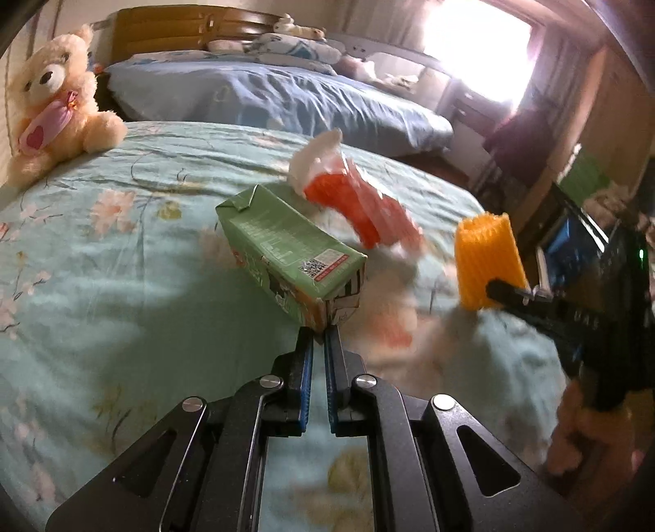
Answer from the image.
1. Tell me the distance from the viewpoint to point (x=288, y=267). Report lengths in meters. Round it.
About 0.10 meters.
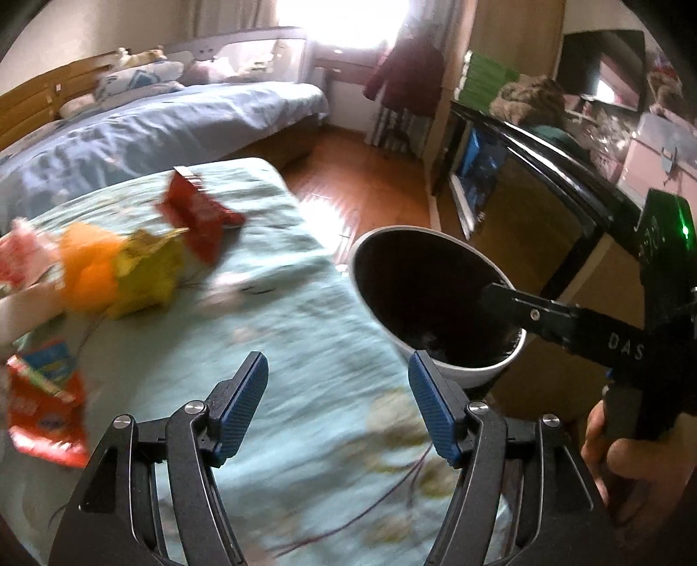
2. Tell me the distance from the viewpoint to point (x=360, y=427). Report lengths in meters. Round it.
About 0.13 meters.
